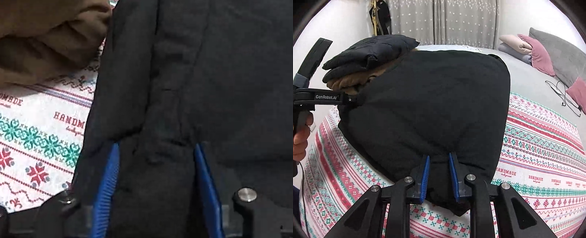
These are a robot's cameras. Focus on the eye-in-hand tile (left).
**Question:** What's the camera's distance to the large black padded garment near 248,61, in inches? Digits only.
**Answer:** 5.6

**Question:** Roughly how far is the large black padded garment near 248,61 from the spot at pixel 10,48 in the actual scene, in inches? Digits only.
**Answer:** 6.5

**Question:** How far away does the spot at pixel 181,151 sit from the point where this was shot, in inches? Digits only.
**Answer:** 4.7

**Question:** Between the spot at pixel 96,212 and the spot at pixel 281,201, how far is it, in inches? Digits only.
**Answer:** 4.5

**Question:** Taking depth into account, what's the distance between the spot at pixel 80,58 and the spot at pixel 65,62, in inches? Digits only.
**Answer:** 0.5

**Question:** So how far away from us is the spot at pixel 281,201 in this picture, in inches? Digits only.
**Answer:** 5.1

**Question:** From this vantage point, how far off is the spot at pixel 10,48, in inches? Digits only.
**Answer:** 6.1

**Question:** depth from camera for the spot at pixel 96,212
Use inches. Digits only.
**Answer:** 3.0

